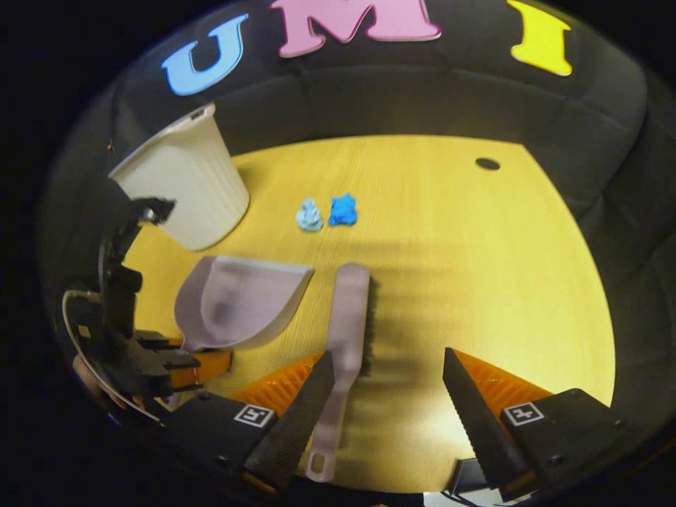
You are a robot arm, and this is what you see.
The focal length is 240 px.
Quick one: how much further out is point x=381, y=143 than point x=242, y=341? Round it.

around 25 centimeters

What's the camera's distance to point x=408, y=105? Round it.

around 41 centimeters

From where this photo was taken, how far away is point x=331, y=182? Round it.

around 39 centimeters

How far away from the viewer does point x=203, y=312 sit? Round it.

around 27 centimeters

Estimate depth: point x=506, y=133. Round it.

around 37 centimeters

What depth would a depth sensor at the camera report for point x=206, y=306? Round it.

around 28 centimeters

